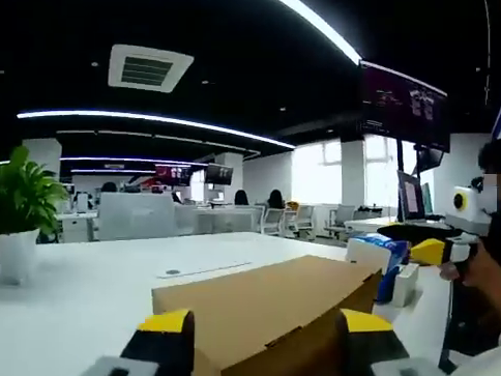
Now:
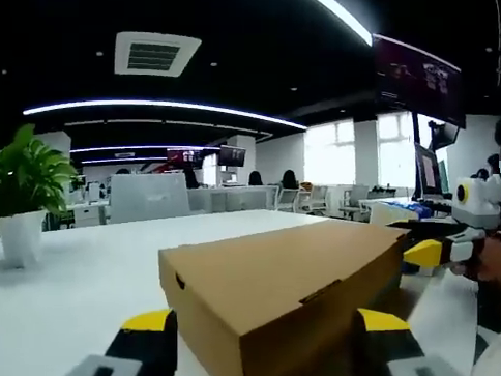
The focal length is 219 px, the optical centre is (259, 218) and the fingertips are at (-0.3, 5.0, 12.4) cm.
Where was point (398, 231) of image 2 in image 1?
[367, 271]
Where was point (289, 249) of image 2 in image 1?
[270, 286]
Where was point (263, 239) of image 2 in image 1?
[247, 277]
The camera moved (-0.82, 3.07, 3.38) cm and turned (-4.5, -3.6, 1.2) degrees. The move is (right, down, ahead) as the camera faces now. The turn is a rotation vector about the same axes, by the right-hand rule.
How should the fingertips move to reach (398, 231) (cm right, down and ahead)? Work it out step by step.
Match in image 1: (367, 271)
Lens distortion: too large to triangulate
Depth by eye: about 25.7 cm
Right of the camera: about 19.0 cm
Down from the camera: about 1.8 cm
Offset = (right, down, depth) - fingertips = (19.0, 1.8, 25.7) - (-0.3, 5.0, 12.4) = (19.3, -3.2, 13.3) cm
Would closing now pinch that exact spot? no
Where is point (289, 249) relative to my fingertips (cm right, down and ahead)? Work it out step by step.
Match in image 1: (270, 286)
Lens distortion: too large to triangulate
Depth by eye: about 20.5 cm
Right of the camera = (x - centre x) * depth / focal length = (289 - 259) * 20.5 / 219 = 2.8 cm
Down from the camera = (y - centre y) * depth / focal length = (249 - 218) * 20.5 / 219 = 2.9 cm
Offset = (right, down, depth) - fingertips = (2.8, 2.9, 20.5) - (-0.3, 5.0, 12.4) = (3.1, -2.1, 8.1) cm
Would closing now pinch that exact spot? no
